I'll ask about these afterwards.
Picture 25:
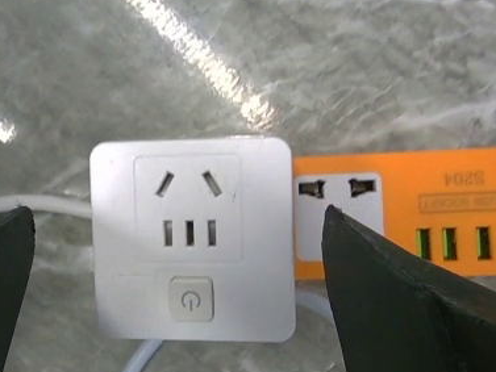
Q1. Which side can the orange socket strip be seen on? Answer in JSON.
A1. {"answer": "right"}

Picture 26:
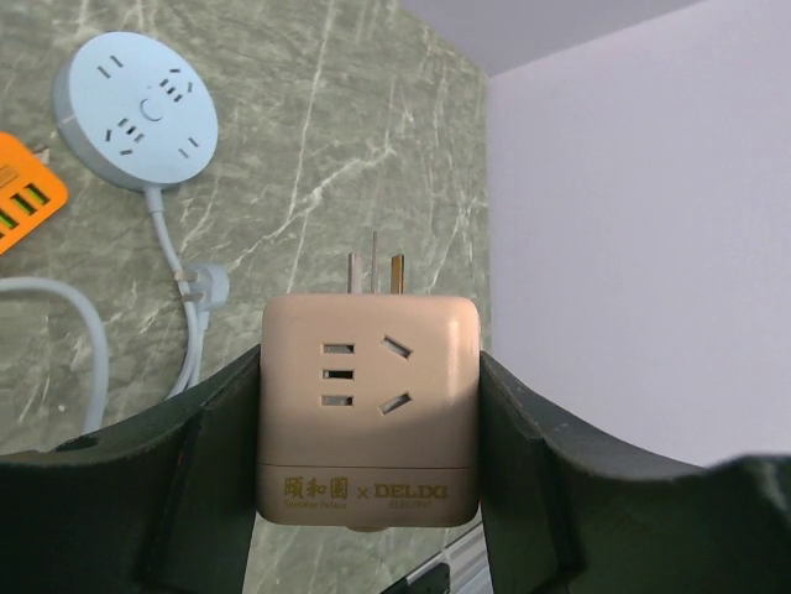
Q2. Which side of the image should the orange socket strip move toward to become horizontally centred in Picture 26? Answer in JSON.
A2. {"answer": "right"}

